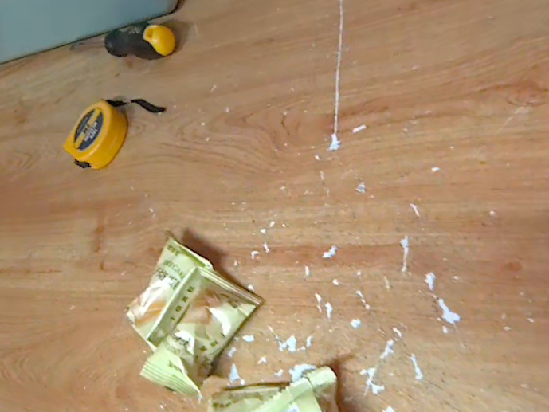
Prompt: How much further away from here is point column 217, row 245 than point column 425, row 153? A rough figure will do. Tell me briefly.
Response: It's 79 mm deeper.

Prompt: Camera distance of point column 4, row 133? A rough figure will do. Tell me briefly.
Response: Looks like 693 mm.

Prompt: Depth reading at point column 311, row 92? A rough figure will do. Tell me briefly.
Response: It's 406 mm away.

Prompt: Can you estimate how far point column 217, row 245 is from point column 4, row 133? A rough figure will do. Tell me briefly.
Response: The distance is about 409 mm.

